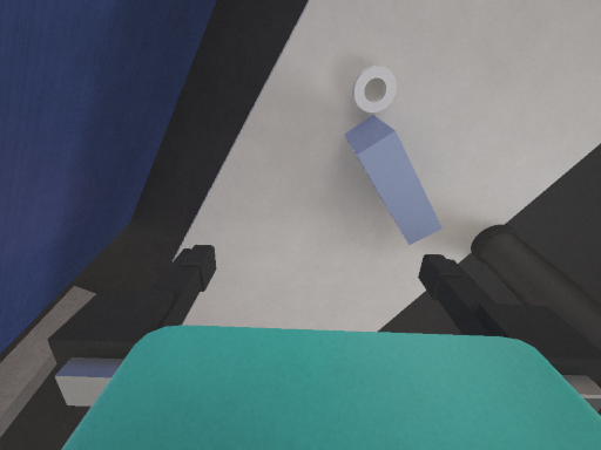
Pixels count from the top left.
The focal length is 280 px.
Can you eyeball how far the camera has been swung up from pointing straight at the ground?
31 deg.
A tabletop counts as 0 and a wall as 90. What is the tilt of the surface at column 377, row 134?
89 deg.
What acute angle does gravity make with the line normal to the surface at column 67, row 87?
90 deg.
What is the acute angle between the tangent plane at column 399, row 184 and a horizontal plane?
0 deg.
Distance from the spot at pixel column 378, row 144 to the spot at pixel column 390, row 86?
11 centimeters.
